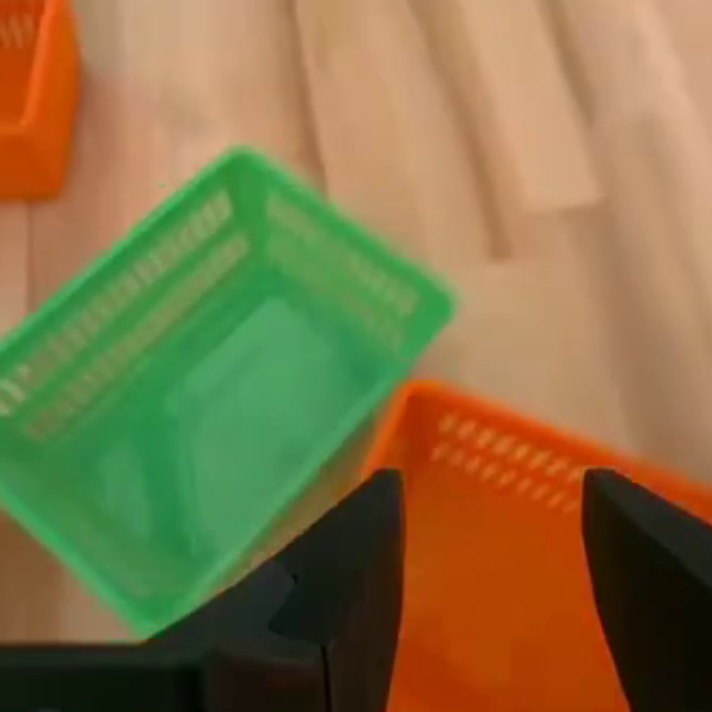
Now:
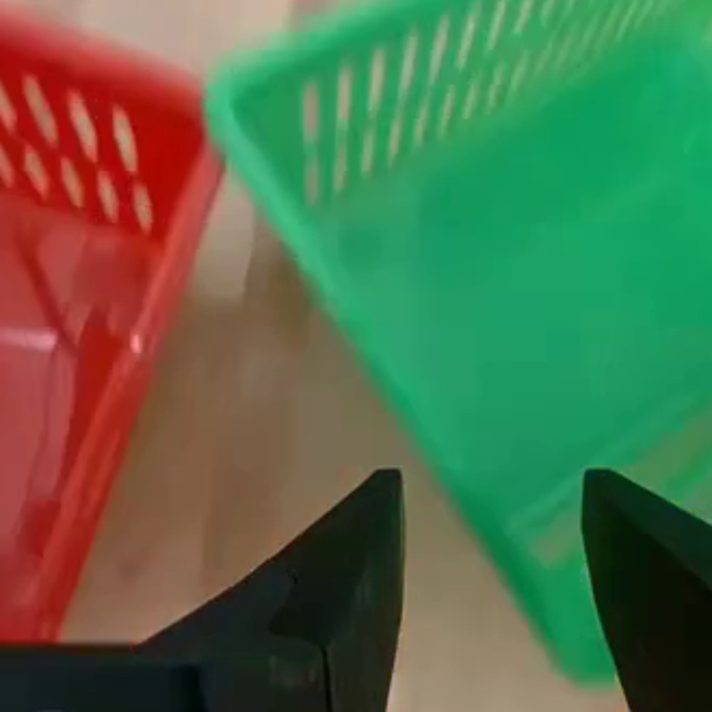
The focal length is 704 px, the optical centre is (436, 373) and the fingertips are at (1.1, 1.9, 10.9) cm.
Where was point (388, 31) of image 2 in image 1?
[16, 354]
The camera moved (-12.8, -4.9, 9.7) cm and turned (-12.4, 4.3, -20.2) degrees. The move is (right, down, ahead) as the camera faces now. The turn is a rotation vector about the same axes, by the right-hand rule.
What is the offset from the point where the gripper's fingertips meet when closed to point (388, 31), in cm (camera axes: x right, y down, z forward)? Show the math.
Match in image 1: (16, 354)
Lens distortion: small
With the camera's turn undone = (16, 354) rotated by (12.4, -4.3, 20.2) degrees = (-19, 24)
Parallax in x = -19 − 388 = -407 px
Pixels from centre = -19 − 436 = -455 px
Depth = (focal length × move right − pixels from centre × move ahead) ÷ parallax = (704 × (-12.8) − (-455) × 9.7) ÷ (-407) = (-9011.2 − (-4413.5)) ÷ (-407) = -4597.7 ÷ (-407) = 11.3 cm
Right of the camera = (x − centre x) × depth ÷ focal length = (388 − 436) × 11.3 ÷ 704 = -0.8 cm
Down from the camera = (y − centre y) × depth ÷ focal length = (31 − 373) × 11.3 ÷ 704 = -5.5 cm
From the fingertips = (right, down, depth) − fingertips = (-0.8, -5.5, 11.3) − (1.1, 1.9, 10.9) = (-1.9, -7.4, 0.4) cm
Would closing now pinch that exact spot? no
